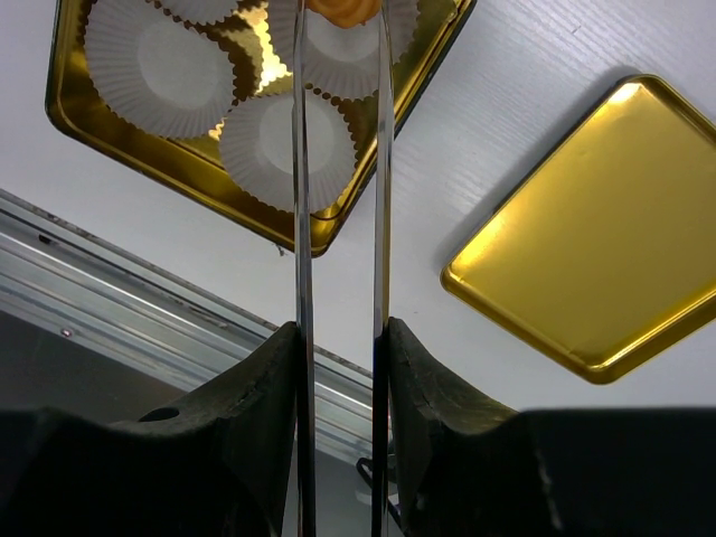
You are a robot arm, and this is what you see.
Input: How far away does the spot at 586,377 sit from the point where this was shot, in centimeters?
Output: approximately 35.2 cm
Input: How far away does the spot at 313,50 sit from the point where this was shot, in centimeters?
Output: approximately 23.6 cm
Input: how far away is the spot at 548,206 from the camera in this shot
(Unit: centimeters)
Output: approximately 28.4 cm
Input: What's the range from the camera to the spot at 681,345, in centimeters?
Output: approximately 33.3 cm
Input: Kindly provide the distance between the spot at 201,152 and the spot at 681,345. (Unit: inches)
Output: approximately 14.8 in
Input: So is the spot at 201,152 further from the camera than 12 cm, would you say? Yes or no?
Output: yes
